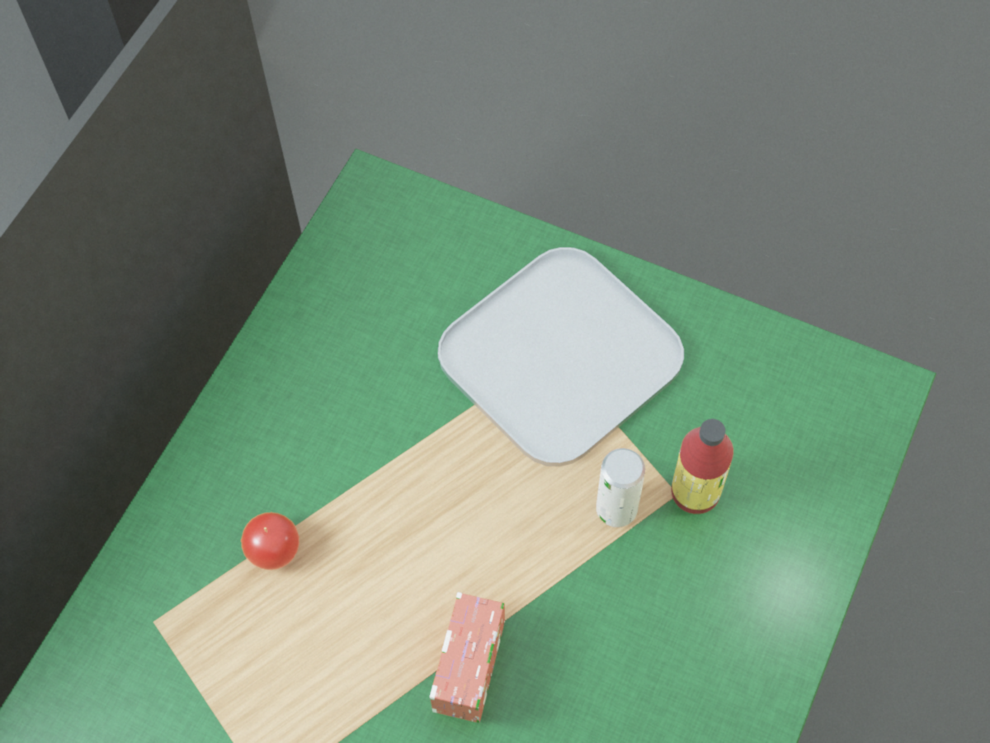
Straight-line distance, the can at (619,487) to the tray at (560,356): 0.29 meters.
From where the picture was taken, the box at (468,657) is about 1.72 meters away.
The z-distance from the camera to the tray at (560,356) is 1.98 meters.
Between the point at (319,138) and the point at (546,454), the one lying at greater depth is the point at (319,138).
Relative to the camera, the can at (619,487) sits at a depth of 1.75 meters.
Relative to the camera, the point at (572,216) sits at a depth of 3.16 meters.
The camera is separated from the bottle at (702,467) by 1.75 meters.
